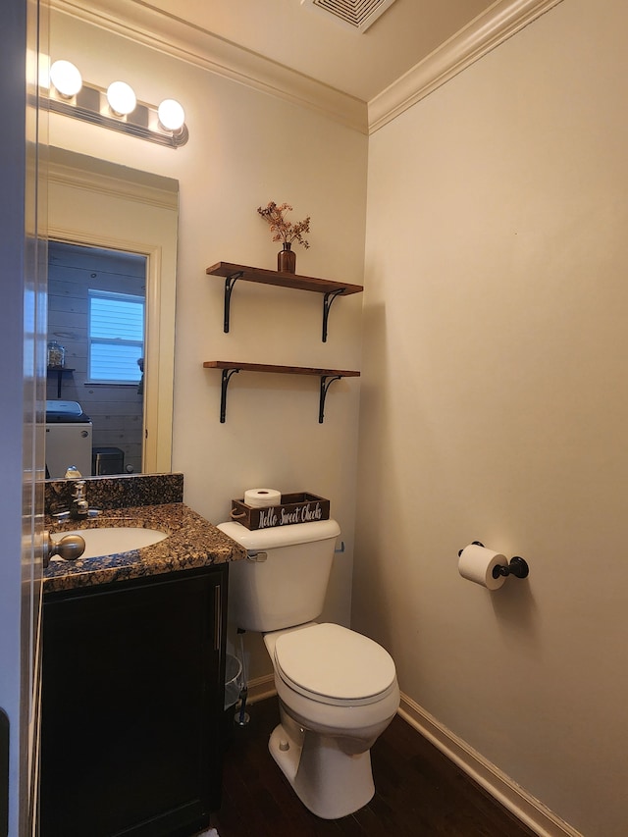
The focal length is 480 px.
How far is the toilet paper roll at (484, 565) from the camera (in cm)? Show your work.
Edge pixels: (458, 555), (507, 577)
Actual span ≈ 17.0 cm
Apparent span = sqrt((507 - 458)^2 + (577 - 555)^2) = 54 px
Distance from the camera = focal length * actual span / apparent span = 480 * 17.0 / 54 = 151.1 cm
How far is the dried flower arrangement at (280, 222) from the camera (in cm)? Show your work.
Edge pixels: (260, 217), (310, 217)
Actual span ≈ 20.2 cm
Apparent span = 310 - 260 = 50 px
Distance from the camera = focal length * actual span / apparent span = 480 * 20.2 / 50 = 193.9 cm
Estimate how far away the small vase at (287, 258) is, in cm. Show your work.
Edge pixels: (287, 242), (286, 273)
Actual span ≈ 12.5 cm
Apparent span = sqrt((287 - 286)^2 + (273 - 242)^2) = 31 px
Distance from the camera = focal length * actual span / apparent span = 480 * 12.5 / 31 = 193.5 cm
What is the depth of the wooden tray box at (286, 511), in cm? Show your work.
Edge pixels: (230, 516), (330, 505)
Actual span ≈ 38.5 cm
Apparent span = sqrt((330 - 230)^2 + (516 - 505)^2) = 101 px
Distance from the camera = focal length * actual span / apparent span = 480 * 38.5 / 101 = 183.0 cm
